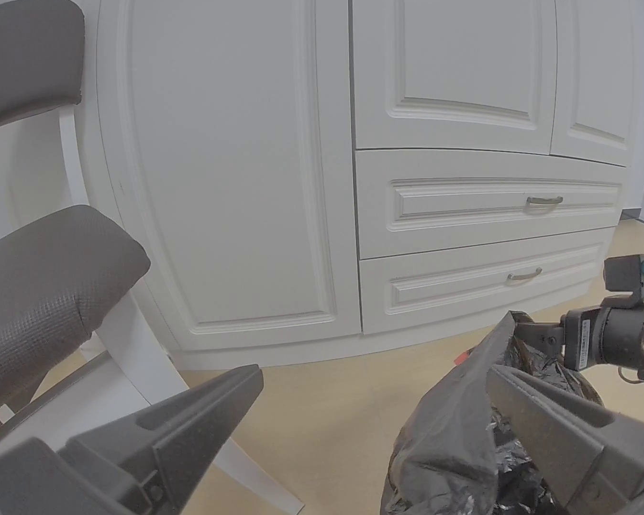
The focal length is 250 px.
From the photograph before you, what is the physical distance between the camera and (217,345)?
19.97 inches

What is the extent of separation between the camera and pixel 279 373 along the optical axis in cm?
54.0

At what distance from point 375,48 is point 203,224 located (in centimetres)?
36.5

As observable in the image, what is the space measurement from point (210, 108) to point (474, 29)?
16.28 inches

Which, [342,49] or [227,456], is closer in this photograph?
[227,456]

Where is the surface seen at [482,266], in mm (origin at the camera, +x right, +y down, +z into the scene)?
(329, 20, 445)

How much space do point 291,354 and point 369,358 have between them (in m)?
0.177

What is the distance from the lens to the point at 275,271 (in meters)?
0.429

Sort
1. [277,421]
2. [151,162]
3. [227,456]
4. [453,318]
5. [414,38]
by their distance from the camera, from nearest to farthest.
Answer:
[227,456], [414,38], [151,162], [277,421], [453,318]

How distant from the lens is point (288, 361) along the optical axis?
54.8 centimetres

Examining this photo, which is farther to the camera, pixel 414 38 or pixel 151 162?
pixel 151 162

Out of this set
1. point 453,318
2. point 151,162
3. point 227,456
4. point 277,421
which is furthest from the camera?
point 453,318

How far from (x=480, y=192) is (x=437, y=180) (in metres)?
0.092

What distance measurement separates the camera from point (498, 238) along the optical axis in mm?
410

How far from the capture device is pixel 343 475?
33.2 cm

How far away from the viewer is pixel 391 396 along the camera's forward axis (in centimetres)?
44.8

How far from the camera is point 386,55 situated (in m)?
0.276

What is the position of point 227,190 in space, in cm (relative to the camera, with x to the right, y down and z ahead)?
(-14.4, -9.9, 36.2)

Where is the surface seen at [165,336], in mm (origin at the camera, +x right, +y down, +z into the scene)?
(-342, 169, 494)

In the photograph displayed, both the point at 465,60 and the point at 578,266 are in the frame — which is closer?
the point at 465,60

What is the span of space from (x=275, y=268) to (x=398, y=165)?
10.26 inches

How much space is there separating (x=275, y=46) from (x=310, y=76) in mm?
65

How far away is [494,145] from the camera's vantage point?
32.9cm
